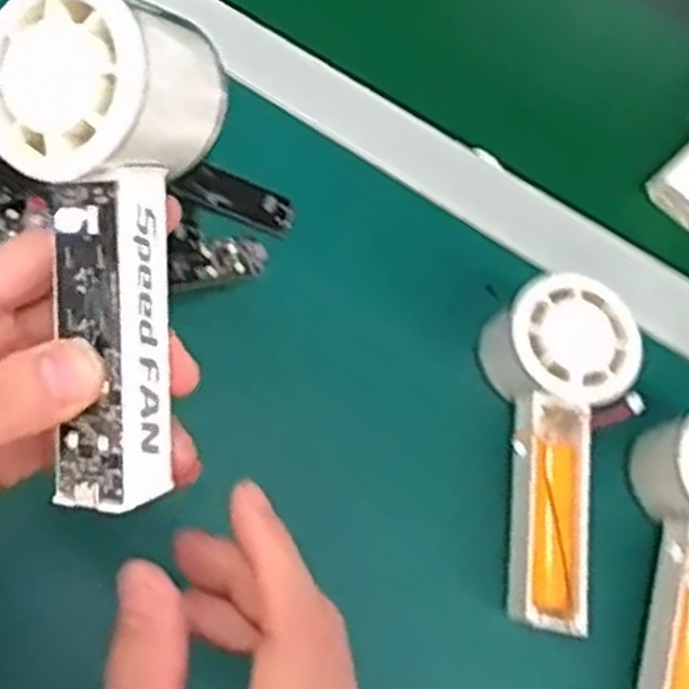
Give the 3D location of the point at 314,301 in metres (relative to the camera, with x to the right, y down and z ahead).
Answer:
(-0.019, -0.027, 0.553)

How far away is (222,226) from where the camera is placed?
48.4 centimetres

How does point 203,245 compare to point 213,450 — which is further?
point 213,450

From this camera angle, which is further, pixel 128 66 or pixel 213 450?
pixel 213 450

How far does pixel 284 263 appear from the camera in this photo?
0.553 metres

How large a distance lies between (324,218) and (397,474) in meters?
0.149

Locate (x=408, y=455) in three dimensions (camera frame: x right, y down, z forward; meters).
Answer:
(0.032, 0.058, 0.535)

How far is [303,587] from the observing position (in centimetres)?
27.3

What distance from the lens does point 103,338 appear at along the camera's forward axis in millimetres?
261

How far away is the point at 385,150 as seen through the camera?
0.539 metres

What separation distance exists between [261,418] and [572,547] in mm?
188

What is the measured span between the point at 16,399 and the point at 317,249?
1.045ft

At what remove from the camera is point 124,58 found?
0.228 meters

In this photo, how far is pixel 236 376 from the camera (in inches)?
22.12

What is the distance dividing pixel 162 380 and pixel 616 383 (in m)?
0.243

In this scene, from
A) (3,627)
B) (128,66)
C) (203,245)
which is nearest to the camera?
(128,66)

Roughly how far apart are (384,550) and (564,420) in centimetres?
13.0

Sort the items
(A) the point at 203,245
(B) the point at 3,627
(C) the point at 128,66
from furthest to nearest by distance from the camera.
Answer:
1. (B) the point at 3,627
2. (A) the point at 203,245
3. (C) the point at 128,66

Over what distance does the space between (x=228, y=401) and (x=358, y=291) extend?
0.103 metres

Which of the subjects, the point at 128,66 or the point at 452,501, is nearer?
the point at 128,66

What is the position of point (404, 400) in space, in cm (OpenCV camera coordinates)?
(3.1, 2.8, 54.0)

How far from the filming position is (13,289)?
10.87 inches

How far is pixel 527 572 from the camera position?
17.54 inches
